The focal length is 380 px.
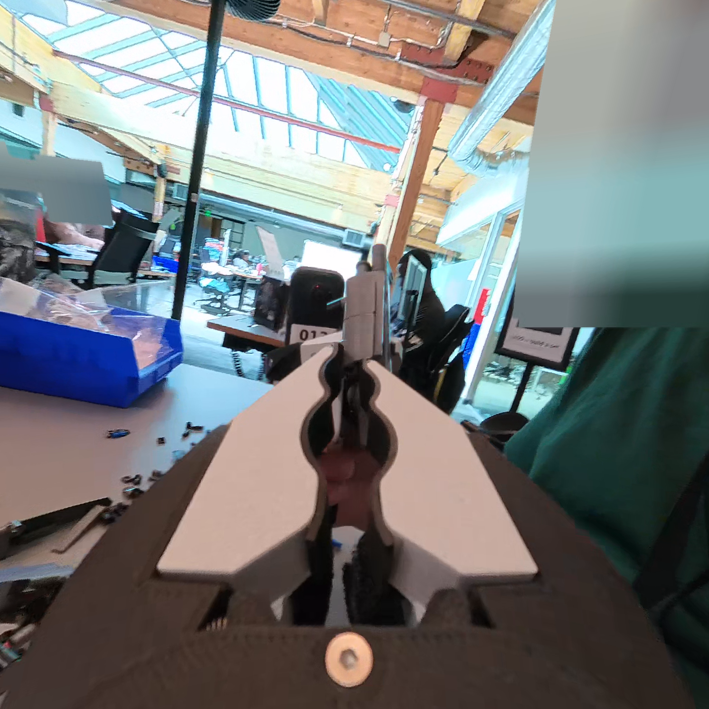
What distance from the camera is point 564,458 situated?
0.284m

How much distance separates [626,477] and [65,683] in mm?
287

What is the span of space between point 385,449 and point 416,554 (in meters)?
0.035

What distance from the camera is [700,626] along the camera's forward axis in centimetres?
17.2

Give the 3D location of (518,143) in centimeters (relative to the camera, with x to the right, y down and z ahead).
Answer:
(189.3, -240.1, 472.8)

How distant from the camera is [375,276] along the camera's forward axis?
168mm

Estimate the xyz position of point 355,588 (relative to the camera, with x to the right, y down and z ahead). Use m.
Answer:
(0.001, 0.176, 0.270)

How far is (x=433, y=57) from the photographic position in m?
3.905

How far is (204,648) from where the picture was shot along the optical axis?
0.046 m

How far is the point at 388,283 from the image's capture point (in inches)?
6.90

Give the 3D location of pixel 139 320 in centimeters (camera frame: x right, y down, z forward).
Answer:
(-36.2, -5.4, 65.0)

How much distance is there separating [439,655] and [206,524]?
4.5cm

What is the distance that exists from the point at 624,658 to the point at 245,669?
0.051 meters

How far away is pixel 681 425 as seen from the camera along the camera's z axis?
0.228 m

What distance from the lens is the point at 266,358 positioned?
0.848ft

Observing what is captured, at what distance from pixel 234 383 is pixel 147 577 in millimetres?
730

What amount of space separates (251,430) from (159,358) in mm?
604

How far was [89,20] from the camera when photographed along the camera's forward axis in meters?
5.115
